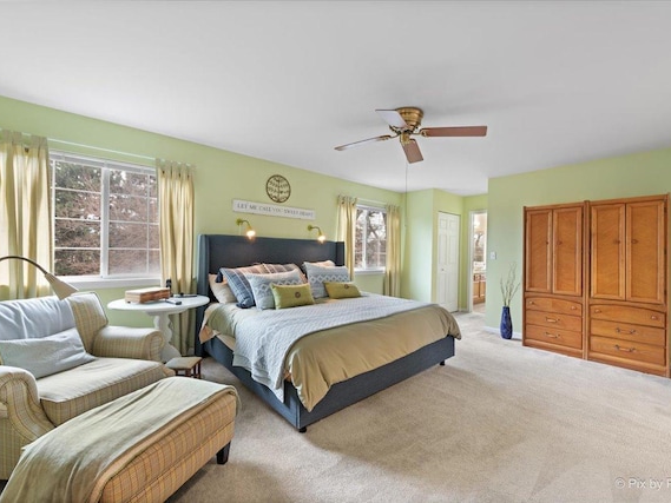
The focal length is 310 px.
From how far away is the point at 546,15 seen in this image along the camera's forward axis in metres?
1.58

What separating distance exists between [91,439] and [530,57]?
3181 millimetres

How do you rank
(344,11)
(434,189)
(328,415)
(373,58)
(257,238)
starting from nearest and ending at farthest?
(344,11), (373,58), (328,415), (257,238), (434,189)

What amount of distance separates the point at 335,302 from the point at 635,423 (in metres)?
2.79

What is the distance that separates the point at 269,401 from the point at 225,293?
142 cm

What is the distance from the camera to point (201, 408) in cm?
174

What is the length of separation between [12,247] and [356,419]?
3236 mm

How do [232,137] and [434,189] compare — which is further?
[434,189]

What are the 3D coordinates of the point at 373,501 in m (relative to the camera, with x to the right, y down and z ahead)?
(0.21, 1.33, 1.63)

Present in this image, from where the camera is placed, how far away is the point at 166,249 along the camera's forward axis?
3526 mm

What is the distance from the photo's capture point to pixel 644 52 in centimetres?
182

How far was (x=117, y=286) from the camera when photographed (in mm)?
3280

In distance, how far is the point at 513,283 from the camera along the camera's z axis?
4.71 meters

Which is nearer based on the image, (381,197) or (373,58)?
(373,58)

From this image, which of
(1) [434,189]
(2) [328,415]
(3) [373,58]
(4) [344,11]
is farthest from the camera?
(1) [434,189]

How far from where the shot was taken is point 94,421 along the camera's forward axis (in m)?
1.59

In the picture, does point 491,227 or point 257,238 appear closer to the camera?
point 257,238

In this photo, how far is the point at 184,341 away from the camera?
3.61 metres

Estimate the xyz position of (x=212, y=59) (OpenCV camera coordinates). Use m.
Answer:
(-0.82, -1.30, 2.11)

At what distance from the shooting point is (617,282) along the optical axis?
135 inches

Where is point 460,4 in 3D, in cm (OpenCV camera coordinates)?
(64, -126, 154)

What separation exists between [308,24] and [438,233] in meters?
4.92

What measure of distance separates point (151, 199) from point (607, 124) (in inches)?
188
